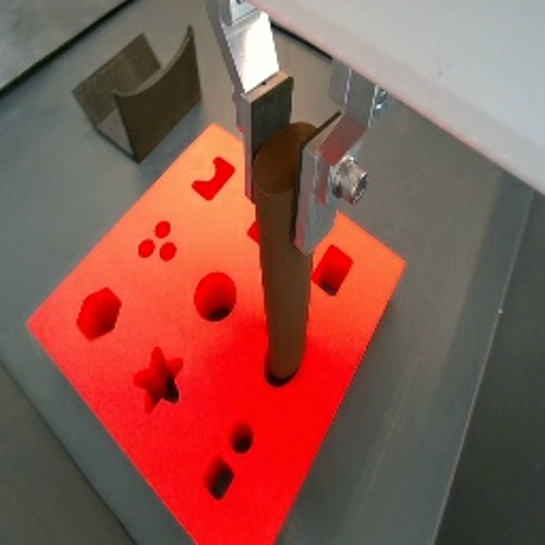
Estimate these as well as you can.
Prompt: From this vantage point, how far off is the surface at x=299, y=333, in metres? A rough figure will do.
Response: 0.21

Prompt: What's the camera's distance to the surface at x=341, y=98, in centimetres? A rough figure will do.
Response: 11

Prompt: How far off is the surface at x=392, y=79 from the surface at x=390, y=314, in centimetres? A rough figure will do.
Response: 28

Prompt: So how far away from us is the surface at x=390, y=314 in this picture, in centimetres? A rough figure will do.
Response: 33

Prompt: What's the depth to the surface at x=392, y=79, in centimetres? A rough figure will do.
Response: 7

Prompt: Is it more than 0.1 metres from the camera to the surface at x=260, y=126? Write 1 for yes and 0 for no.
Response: 1

